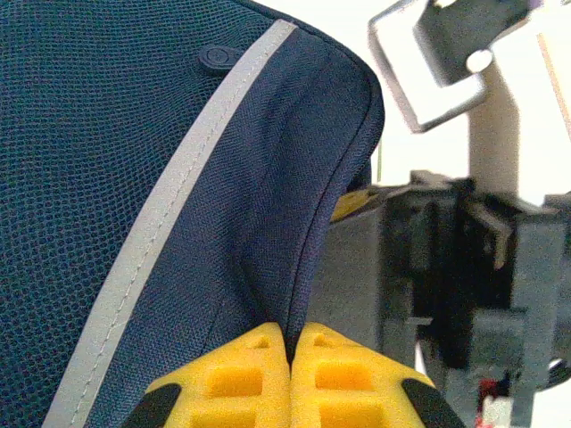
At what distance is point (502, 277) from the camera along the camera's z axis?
8.8 cm

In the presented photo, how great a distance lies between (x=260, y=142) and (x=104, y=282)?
0.238ft

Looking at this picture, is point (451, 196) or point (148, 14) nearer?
point (451, 196)

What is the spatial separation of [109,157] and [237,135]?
5.0 centimetres

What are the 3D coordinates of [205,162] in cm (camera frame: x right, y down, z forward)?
(-2.9, -1.8, 12.6)

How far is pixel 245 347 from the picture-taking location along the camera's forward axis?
78 millimetres

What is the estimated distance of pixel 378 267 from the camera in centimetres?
10.9

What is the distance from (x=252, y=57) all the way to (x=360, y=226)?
79 millimetres

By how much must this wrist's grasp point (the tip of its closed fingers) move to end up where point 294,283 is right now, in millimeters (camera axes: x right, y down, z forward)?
(1, -15, 7)

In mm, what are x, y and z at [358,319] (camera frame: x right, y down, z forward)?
(23, 34, 113)

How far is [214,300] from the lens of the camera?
0.407 feet

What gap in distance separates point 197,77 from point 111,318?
101 mm

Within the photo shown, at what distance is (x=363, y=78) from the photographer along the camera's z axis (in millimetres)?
127

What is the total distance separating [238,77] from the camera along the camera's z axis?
13.2 centimetres

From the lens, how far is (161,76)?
14.8 centimetres

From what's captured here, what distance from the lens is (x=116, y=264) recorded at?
11.6 centimetres

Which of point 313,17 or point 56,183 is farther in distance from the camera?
point 313,17

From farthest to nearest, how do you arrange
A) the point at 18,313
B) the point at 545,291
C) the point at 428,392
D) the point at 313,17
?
1. the point at 313,17
2. the point at 18,313
3. the point at 545,291
4. the point at 428,392

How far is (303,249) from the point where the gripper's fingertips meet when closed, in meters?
0.026

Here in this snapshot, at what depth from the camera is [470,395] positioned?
95 millimetres

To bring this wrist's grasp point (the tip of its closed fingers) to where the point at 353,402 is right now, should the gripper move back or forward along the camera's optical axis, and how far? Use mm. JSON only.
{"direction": "back", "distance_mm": 35}

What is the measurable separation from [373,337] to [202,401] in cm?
7.0

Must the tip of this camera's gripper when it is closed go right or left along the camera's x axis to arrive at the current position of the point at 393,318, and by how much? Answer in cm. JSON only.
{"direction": "right", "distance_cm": 3.4}

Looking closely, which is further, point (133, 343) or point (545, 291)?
point (133, 343)

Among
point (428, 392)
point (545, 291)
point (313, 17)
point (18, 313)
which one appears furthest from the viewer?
point (313, 17)

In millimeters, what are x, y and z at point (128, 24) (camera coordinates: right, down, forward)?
(-67, -81, 148)
